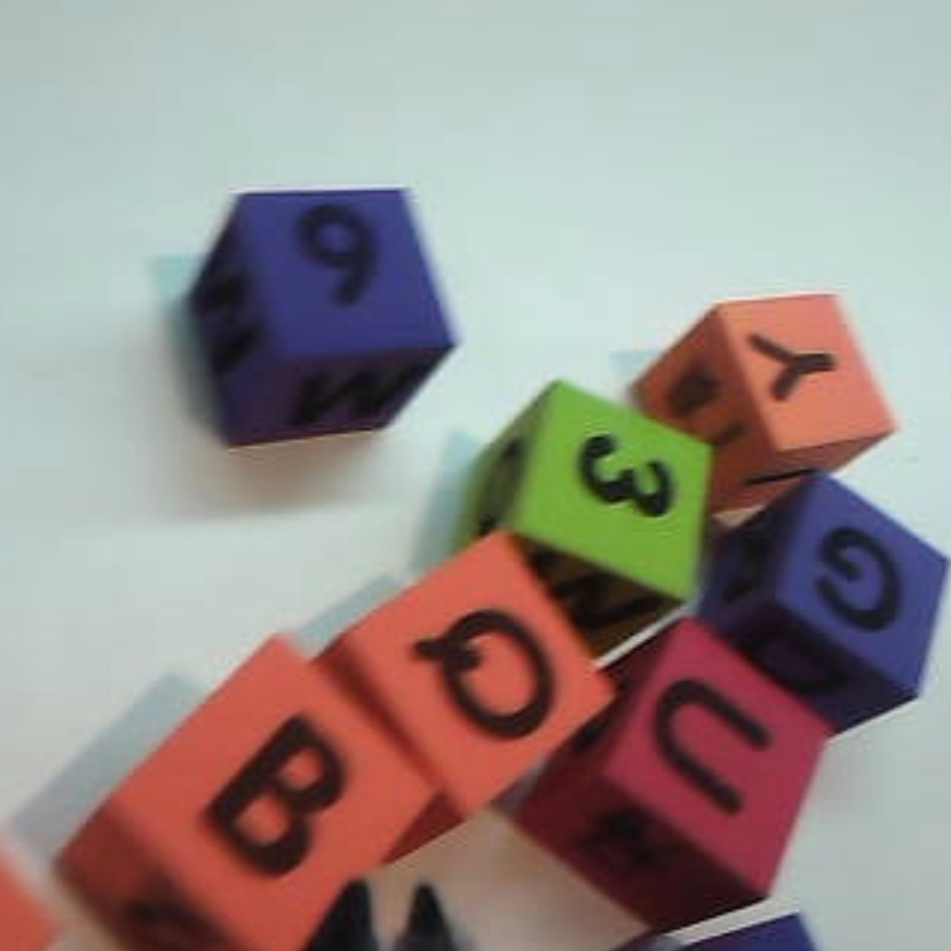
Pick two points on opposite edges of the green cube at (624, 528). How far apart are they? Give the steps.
True size ≈ 6.8 cm
Endpoints: (502, 433), (695, 583)
Size in pixels = sqrt((695 - 502)^2 + (583 - 433)^2) = 244 px
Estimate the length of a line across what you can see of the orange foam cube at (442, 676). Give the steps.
True size ≈ 4.9 cm
Endpoints: (392, 601), (513, 781)
Size in pixels = sqrt((513 - 392)^2 + (781 - 601)^2) = 217 px
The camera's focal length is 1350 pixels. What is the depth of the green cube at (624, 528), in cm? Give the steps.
Distance from the camera = focal length * true size / size in pixels = 1350 * 6.8 / 244 = 37.6 cm
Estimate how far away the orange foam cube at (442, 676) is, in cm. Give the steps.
Distance from the camera = focal length * true size / size in pixels = 1350 * 4.9 / 217 = 30.5 cm
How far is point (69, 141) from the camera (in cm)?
39.8
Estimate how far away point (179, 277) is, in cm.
39.2
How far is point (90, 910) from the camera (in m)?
0.303
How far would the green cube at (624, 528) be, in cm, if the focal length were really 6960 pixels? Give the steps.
Distance from the camera = focal length * true size / size in pixels = 6960 * 6.8 / 244 = 194.0 cm
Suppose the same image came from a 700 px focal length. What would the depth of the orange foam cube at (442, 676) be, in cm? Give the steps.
Distance from the camera = focal length * true size / size in pixels = 700 * 4.9 / 217 = 15.8 cm
